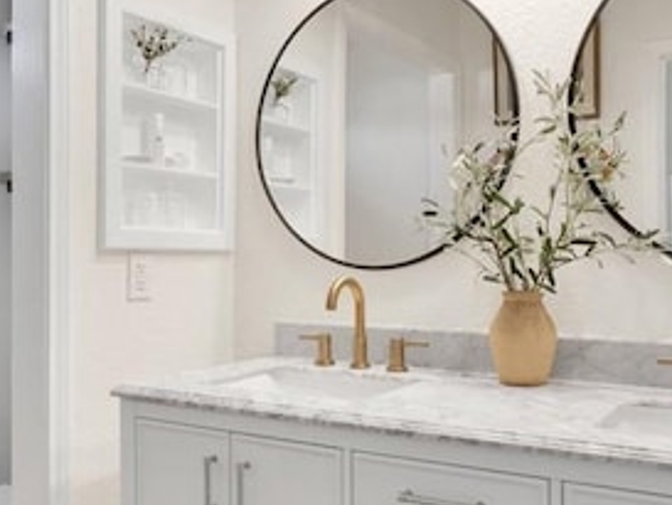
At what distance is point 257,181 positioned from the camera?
7.92 ft

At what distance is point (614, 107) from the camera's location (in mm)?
1893

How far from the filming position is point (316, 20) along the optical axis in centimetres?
234

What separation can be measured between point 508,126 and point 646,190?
0.37 meters

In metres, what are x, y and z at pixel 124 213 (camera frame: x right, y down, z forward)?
(-0.55, -0.10, 2.11)

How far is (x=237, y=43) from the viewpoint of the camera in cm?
248

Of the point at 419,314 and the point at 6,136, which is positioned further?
the point at 6,136

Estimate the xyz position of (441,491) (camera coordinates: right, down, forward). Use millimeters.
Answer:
(191, 431, 1434)

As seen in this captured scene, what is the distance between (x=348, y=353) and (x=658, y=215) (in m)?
0.89

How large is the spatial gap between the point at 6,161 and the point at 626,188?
83.6 inches

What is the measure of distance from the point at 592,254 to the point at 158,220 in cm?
115

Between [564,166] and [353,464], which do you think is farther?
[564,166]

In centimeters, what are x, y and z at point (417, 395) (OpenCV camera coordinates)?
(18, 31, 174)

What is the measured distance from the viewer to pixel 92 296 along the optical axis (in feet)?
6.61

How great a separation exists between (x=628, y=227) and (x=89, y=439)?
1401mm

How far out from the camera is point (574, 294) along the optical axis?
1.92 metres

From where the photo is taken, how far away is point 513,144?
78.2 inches

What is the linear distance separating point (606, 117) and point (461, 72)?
39 cm

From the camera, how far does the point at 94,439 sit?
2020 millimetres

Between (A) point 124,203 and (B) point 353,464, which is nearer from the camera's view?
(B) point 353,464

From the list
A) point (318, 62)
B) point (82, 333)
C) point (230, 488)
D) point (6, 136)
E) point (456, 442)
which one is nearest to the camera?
point (456, 442)

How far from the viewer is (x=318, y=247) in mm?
2301

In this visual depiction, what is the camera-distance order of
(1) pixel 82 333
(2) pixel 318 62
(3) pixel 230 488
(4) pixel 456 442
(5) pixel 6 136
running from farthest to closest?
(5) pixel 6 136 → (2) pixel 318 62 → (1) pixel 82 333 → (3) pixel 230 488 → (4) pixel 456 442
